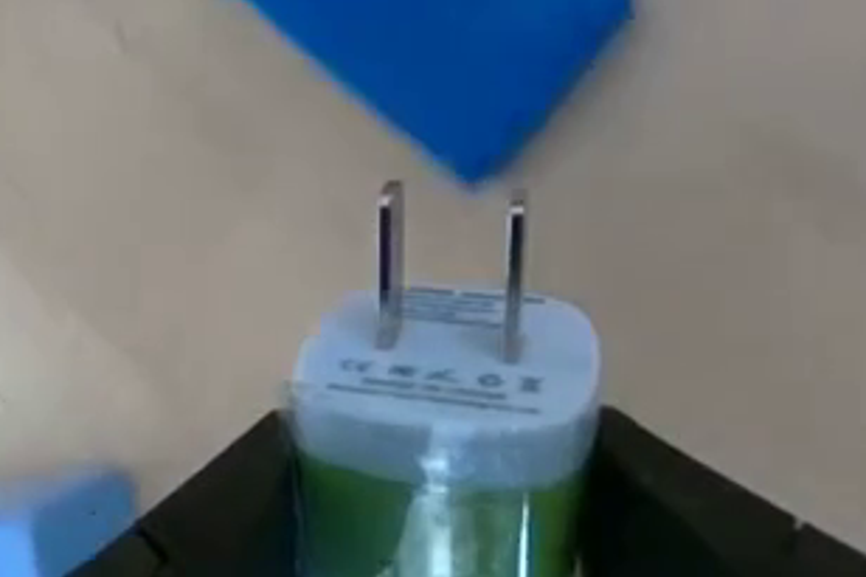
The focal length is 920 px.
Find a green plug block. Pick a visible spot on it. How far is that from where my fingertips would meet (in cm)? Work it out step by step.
Where the fingertips would meet: pixel (450, 451), depth ≈ 10.9 cm
Green plug block: pixel (445, 493), depth ≈ 8.6 cm
Forward = object depth - fingertip depth = 8.6 - 10.9 = -2.3 cm
Right of the fingertips ≈ -0.3 cm
Down from the fingertips ≈ 0.0 cm
Total distance = √(forward² + right² + down²) = √((-2.3)² + (-0.3)² + 0.0²) = 2.3 cm
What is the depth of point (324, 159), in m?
0.154
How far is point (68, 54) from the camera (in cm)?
17.1
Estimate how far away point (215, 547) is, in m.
0.071
